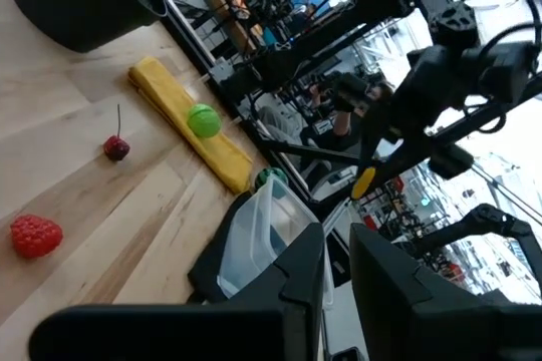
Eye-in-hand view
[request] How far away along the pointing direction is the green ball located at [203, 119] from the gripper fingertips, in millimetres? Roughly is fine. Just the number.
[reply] 390
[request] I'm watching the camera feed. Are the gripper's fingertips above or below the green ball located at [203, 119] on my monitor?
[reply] below
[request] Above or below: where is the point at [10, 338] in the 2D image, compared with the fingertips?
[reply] below
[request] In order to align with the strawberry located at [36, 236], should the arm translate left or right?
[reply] left
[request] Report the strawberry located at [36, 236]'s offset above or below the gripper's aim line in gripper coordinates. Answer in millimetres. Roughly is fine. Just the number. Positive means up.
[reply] -43
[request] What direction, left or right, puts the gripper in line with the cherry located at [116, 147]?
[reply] left
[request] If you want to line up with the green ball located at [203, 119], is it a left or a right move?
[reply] left
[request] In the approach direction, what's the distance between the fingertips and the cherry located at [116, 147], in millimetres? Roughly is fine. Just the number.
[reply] 208
